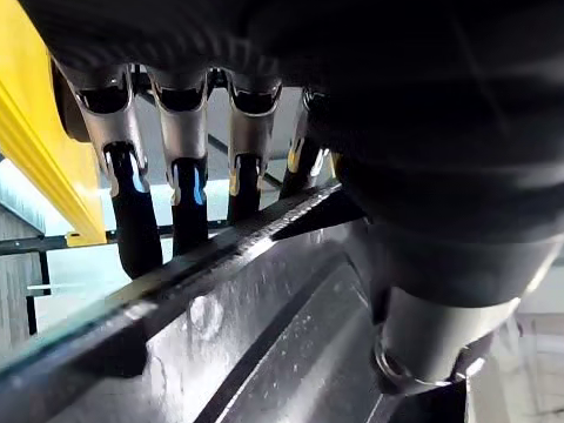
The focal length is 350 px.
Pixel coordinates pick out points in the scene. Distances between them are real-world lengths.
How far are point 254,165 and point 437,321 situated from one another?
0.313 feet

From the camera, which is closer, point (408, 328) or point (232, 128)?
point (408, 328)

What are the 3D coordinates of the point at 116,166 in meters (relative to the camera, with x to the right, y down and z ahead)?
(-0.058, -0.016, 0.121)

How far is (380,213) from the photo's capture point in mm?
65

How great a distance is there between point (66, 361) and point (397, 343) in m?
0.08

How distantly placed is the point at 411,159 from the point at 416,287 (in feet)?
0.09

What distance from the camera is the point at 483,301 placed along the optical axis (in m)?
0.06

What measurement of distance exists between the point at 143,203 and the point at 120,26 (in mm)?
70

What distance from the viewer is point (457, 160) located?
0.05 m

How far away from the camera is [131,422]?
0.09 meters

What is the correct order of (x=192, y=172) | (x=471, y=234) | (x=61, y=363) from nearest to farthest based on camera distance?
(x=471, y=234) < (x=61, y=363) < (x=192, y=172)

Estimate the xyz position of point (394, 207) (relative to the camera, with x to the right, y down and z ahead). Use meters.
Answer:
(0.019, -0.001, 0.063)

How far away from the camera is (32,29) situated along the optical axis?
386 millimetres

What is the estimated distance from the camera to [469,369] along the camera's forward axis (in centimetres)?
8.3

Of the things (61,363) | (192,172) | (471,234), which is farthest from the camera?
(192,172)

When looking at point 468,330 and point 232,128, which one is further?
point 232,128

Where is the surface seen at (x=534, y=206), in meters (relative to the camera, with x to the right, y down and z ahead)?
(0.035, -0.001, 0.053)

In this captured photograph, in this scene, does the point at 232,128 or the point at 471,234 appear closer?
the point at 471,234

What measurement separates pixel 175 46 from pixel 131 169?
0.206 ft

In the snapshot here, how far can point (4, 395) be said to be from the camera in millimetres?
66

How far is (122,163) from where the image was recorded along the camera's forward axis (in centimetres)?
12.1

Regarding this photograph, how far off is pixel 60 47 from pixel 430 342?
10.4cm

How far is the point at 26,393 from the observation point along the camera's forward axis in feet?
0.23
